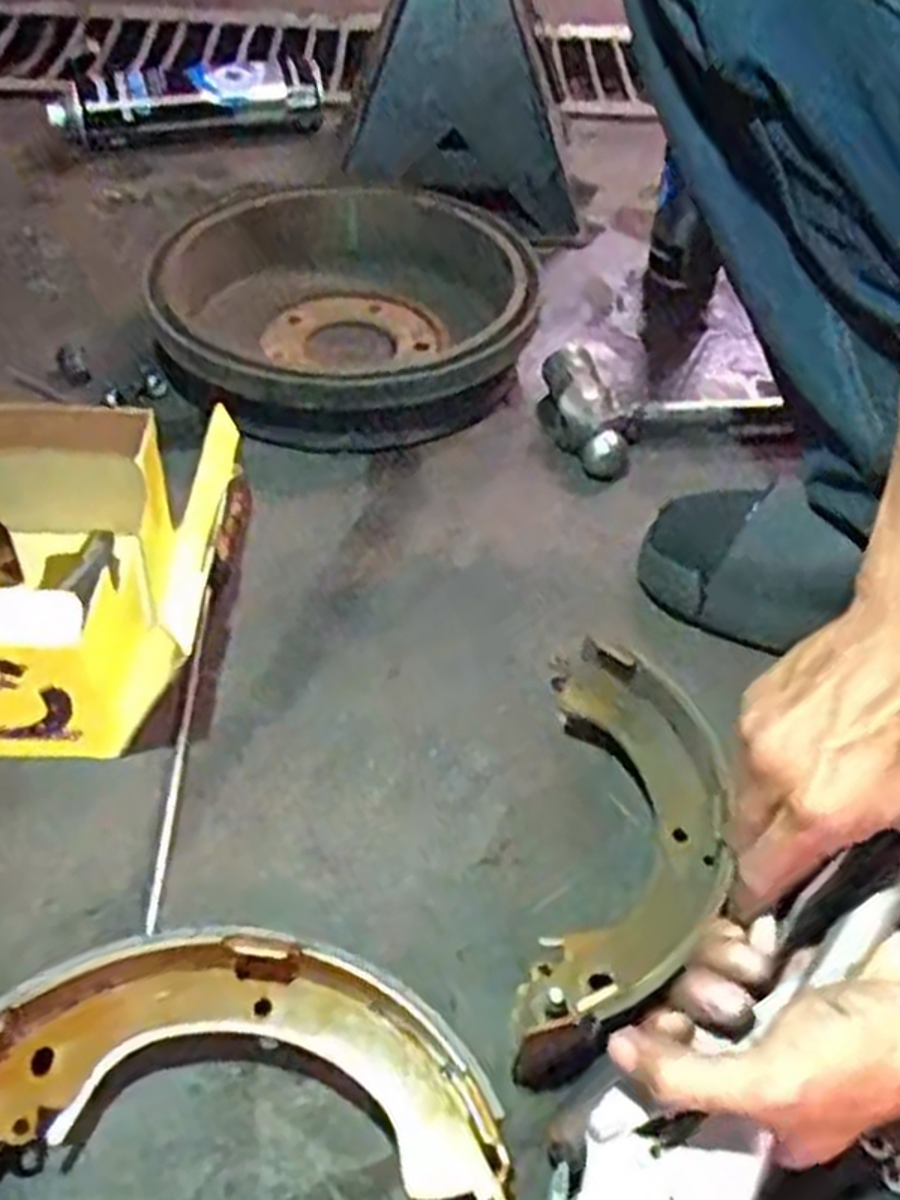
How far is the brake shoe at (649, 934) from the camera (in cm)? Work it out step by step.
Edge pixels: (601, 640), (553, 1089)
Real span across the line of sight: about 22.0 cm
Span in pixels = sqrt((601 - 553)^2 + (1089 - 640)^2) = 452 px
Focal length: about 1110 px
Depth = focal length * real span / span in pixels = 1110 * 22.0 / 452 = 54.0 cm
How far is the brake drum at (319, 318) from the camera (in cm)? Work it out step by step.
Edge pixels: (144, 303), (541, 303)
Real span across the line of sight: about 30.9 cm
Span in pixels = 541 - 144 = 397 px
Depth = focal length * real span / span in pixels = 1110 * 30.9 / 397 = 86.4 cm
